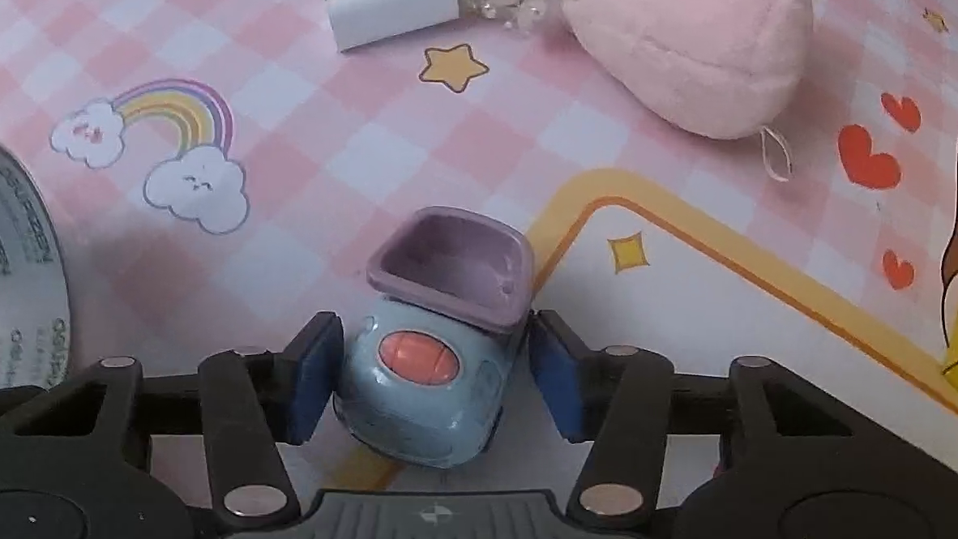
far object the toy car at (428,361) vs the plush at (704,21)	plush
length of the toy car at (428,361) (inches)	2
the plush at (704,21)–the toy car at (428,361) distance (inches)	5
